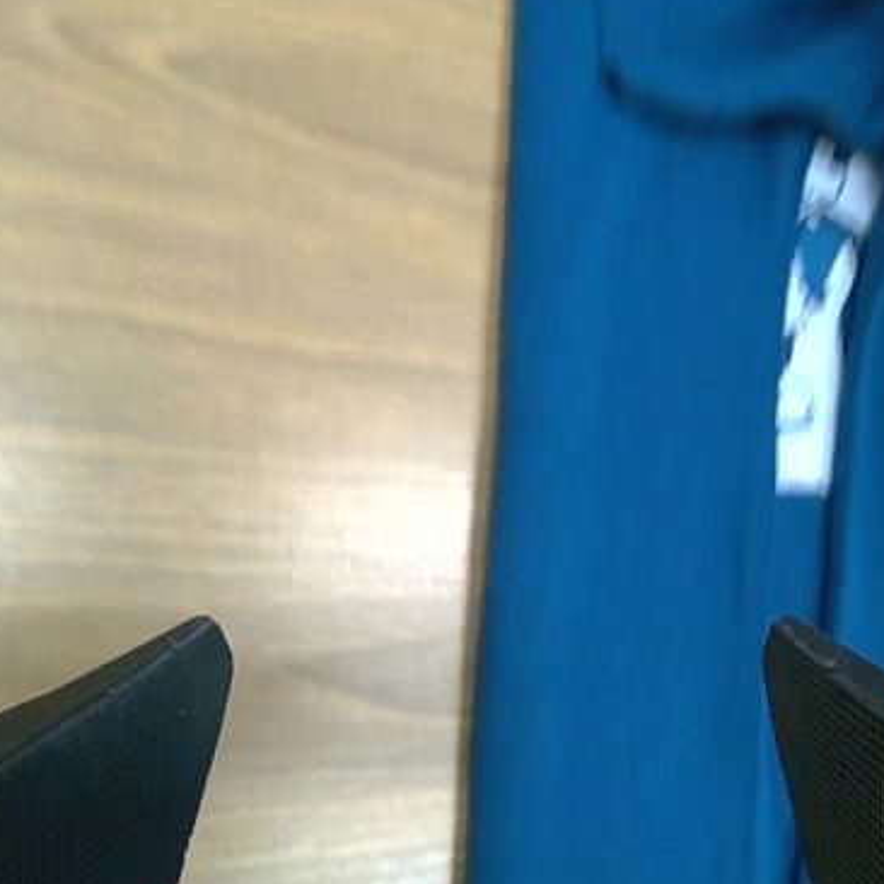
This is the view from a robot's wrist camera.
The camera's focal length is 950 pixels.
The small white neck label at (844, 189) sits 329 millimetres from the camera.
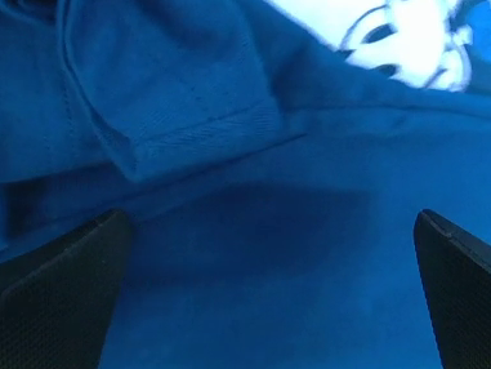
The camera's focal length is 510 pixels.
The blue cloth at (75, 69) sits 123 millimetres from the camera.
